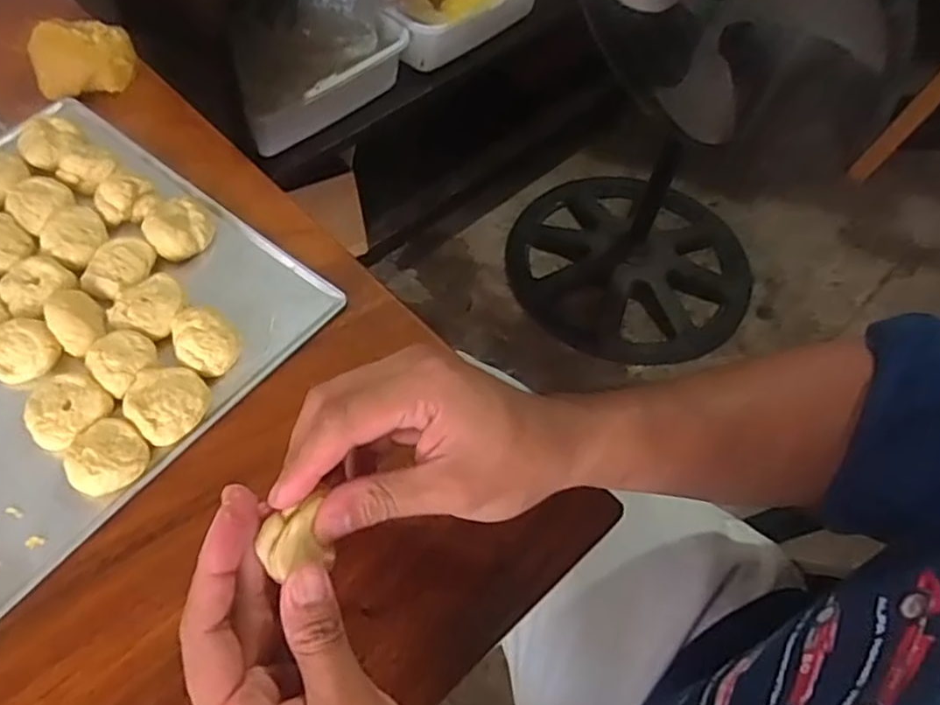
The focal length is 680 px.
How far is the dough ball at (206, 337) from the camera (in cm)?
45.2
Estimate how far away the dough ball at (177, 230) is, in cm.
50.4
